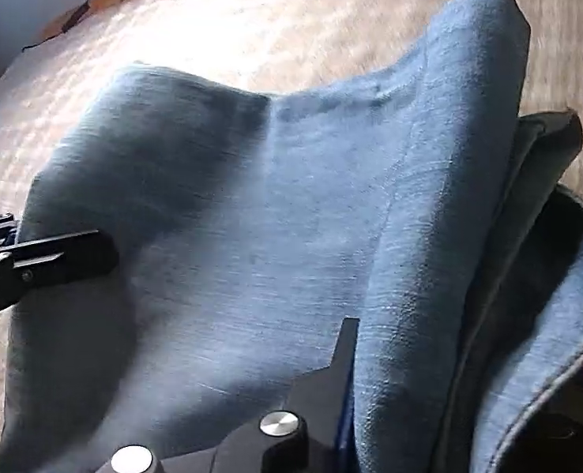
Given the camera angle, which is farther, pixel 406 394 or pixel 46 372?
pixel 46 372

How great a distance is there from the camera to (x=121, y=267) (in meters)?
0.19

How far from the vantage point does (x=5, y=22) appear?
854mm

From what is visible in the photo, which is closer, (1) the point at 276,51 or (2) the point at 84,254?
(2) the point at 84,254

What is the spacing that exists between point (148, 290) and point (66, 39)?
1.853ft

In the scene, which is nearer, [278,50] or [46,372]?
[46,372]

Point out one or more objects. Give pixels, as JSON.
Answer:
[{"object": "blue pants", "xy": [262, 227]}]

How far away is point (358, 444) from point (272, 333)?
0.08 m

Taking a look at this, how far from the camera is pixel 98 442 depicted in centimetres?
17.2

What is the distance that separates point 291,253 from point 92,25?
543mm

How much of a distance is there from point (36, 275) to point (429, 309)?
0.516 feet

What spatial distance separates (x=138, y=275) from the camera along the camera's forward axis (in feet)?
0.63

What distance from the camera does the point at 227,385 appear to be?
6.14 inches

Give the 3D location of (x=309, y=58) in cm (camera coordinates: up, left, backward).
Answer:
(11.1, -0.8, -29.5)

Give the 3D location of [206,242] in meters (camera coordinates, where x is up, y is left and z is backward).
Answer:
(-0.002, 0.034, -0.191)

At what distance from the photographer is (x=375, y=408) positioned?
0.08m

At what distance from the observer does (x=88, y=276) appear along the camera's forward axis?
0.615 feet

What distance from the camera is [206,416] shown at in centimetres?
15.6
